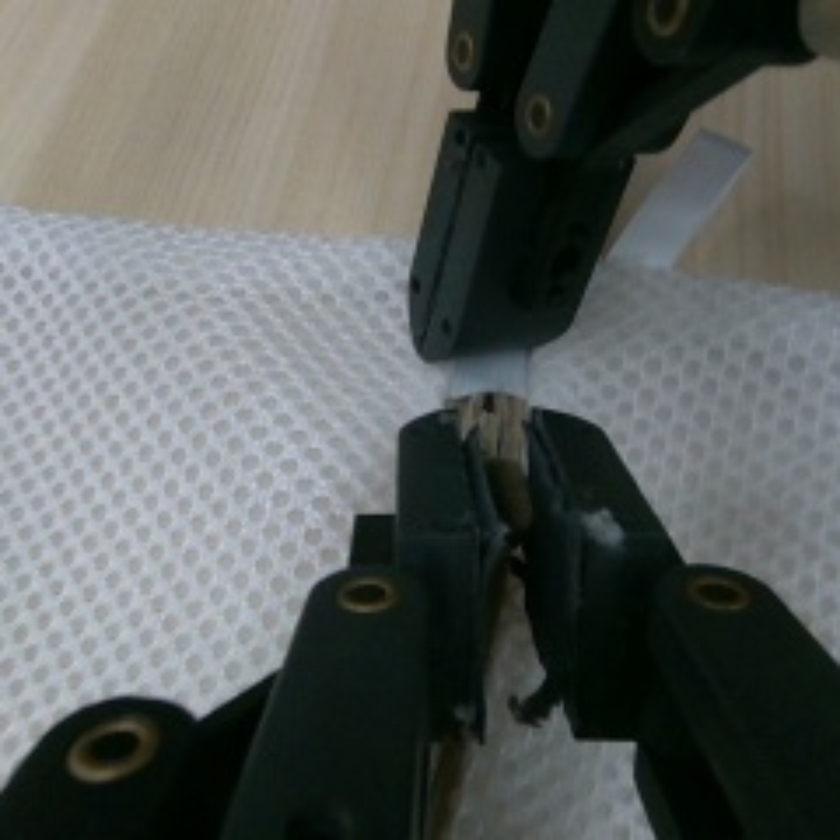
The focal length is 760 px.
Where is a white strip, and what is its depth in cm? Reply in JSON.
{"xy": [677, 208], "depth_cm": 13.6}
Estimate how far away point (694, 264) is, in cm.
14.0
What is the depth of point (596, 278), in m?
0.13
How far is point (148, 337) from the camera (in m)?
0.14
